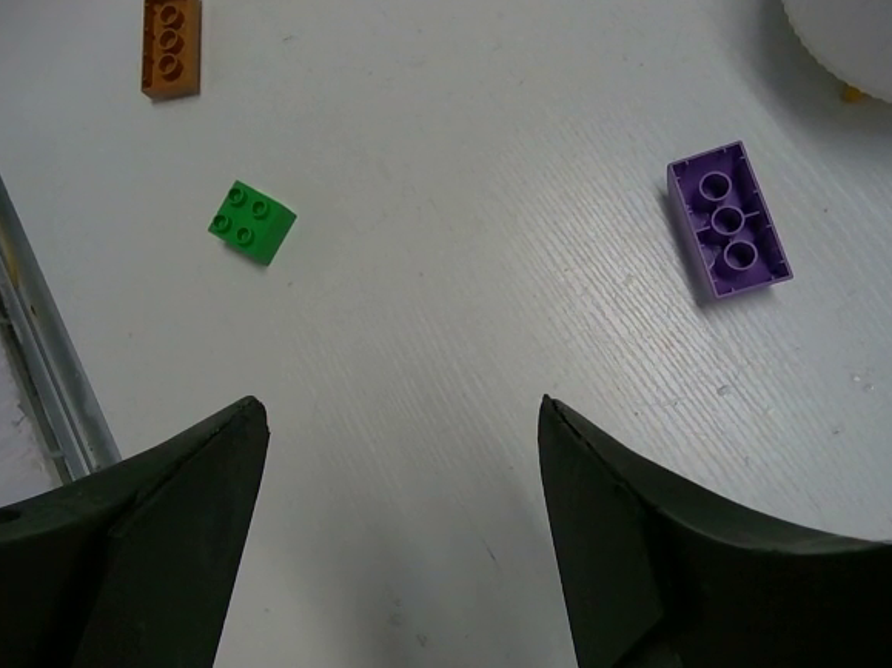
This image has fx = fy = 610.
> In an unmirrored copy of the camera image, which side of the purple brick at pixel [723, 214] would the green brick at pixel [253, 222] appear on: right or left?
left
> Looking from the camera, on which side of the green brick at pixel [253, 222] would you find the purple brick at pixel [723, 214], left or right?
right
